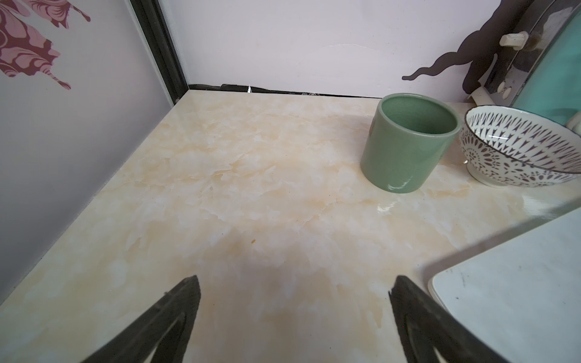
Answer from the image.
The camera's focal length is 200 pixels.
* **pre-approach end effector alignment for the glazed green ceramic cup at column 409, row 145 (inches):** 4.4 right, 1.0 up
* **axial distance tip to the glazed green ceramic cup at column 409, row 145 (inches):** 4.8
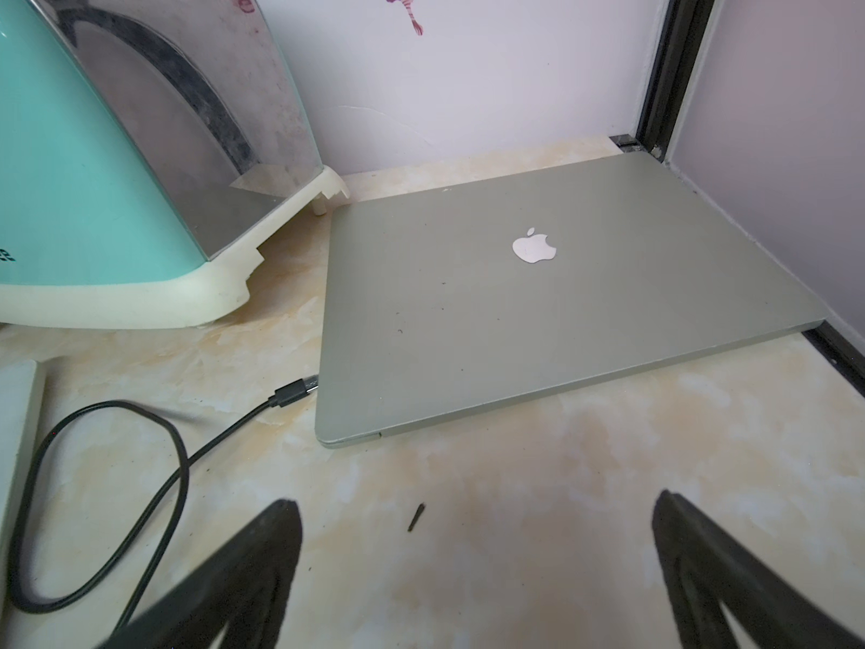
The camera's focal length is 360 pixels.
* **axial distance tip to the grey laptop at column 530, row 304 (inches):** 6.7
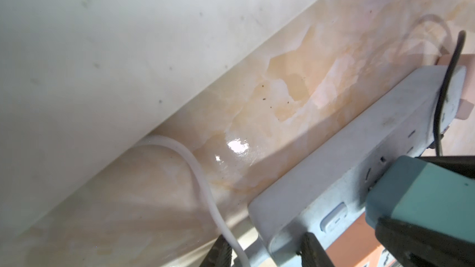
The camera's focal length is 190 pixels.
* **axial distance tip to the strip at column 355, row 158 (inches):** 0.8
